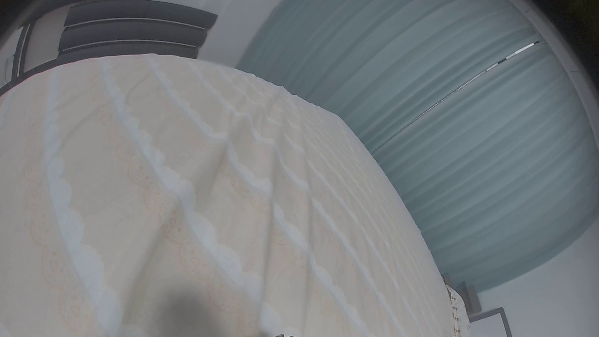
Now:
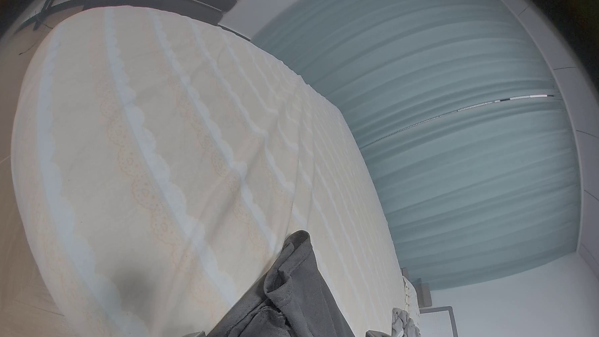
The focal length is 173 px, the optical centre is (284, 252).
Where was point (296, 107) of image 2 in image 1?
[273, 119]
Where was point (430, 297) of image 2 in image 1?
[478, 301]
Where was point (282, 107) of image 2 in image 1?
[244, 123]
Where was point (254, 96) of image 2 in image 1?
[188, 120]
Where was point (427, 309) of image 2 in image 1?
[477, 315]
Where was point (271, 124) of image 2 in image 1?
[213, 157]
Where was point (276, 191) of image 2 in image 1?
[217, 304]
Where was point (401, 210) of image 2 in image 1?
[431, 210]
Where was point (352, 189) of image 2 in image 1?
[376, 210]
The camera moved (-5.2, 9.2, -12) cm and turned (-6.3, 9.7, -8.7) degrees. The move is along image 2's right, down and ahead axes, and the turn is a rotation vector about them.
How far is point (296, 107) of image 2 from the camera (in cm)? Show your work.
Same point in image 1: (273, 119)
Lens distortion: too large to triangulate
Depth by eye ~ 34.9 cm
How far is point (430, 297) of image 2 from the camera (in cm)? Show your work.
Same point in image 1: (478, 301)
Lens distortion: too large to triangulate
Depth by eye ~ 145.8 cm
